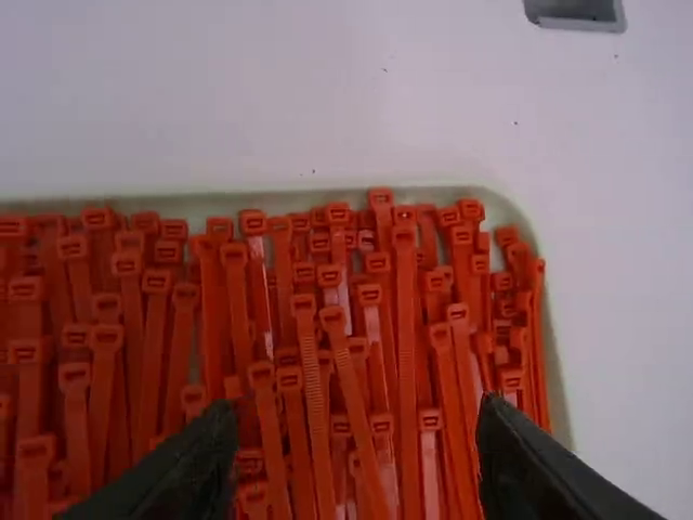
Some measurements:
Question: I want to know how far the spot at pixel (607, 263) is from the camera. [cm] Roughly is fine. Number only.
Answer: 21

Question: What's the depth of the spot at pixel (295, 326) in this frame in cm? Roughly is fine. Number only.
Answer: 15

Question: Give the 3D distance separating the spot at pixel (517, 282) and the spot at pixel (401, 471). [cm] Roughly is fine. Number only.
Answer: 9

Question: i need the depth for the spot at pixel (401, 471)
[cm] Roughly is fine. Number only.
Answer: 15

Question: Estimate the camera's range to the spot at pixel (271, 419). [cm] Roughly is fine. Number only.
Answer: 14

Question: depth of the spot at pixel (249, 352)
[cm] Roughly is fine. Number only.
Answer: 15

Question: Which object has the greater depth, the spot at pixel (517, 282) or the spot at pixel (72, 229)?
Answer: spot at pixel (517, 282)

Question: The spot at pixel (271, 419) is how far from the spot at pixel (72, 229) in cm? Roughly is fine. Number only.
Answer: 9

